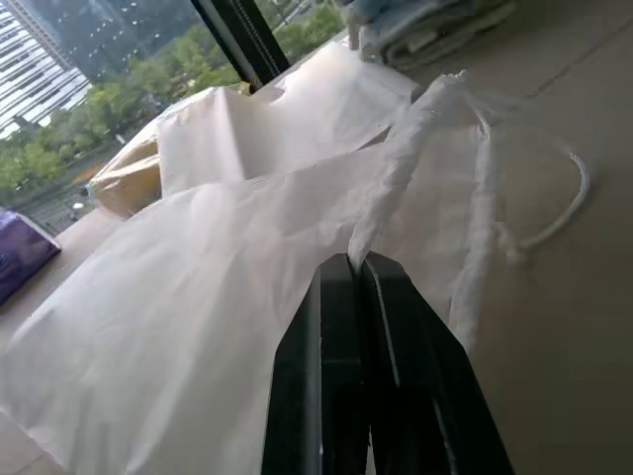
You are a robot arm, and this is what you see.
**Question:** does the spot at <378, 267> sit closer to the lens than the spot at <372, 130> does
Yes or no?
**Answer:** yes

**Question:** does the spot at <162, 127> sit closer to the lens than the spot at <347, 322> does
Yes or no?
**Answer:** no

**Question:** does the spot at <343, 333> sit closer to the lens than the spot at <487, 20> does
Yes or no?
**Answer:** yes

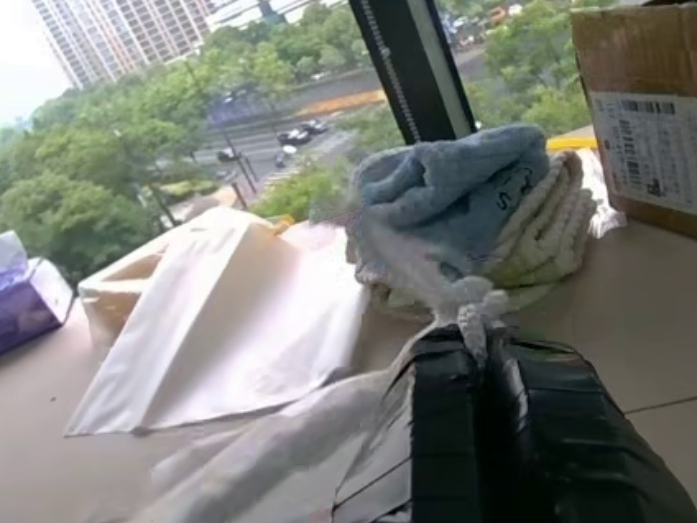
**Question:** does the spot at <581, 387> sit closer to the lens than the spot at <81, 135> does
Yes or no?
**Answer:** yes

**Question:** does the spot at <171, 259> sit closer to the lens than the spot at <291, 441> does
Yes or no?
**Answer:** no

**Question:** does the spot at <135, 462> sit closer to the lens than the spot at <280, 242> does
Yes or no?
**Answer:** yes

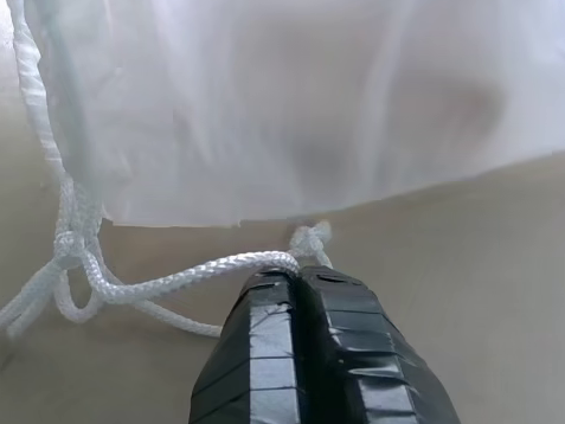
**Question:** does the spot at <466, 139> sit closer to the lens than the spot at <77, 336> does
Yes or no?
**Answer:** no

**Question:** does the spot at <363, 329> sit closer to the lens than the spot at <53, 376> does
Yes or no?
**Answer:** yes

